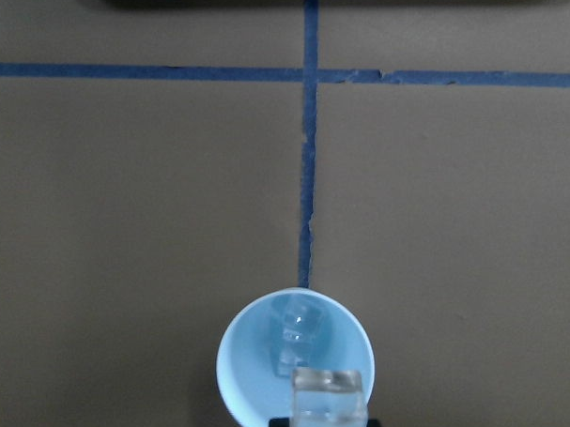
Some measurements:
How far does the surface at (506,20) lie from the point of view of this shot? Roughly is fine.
0.30 m

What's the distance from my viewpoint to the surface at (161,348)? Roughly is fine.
0.30 m

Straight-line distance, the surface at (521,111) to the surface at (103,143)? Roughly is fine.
0.29 m

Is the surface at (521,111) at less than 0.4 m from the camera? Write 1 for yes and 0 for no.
1

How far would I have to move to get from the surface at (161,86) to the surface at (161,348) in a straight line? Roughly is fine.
0.18 m

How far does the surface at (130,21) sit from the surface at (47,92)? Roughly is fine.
0.08 m

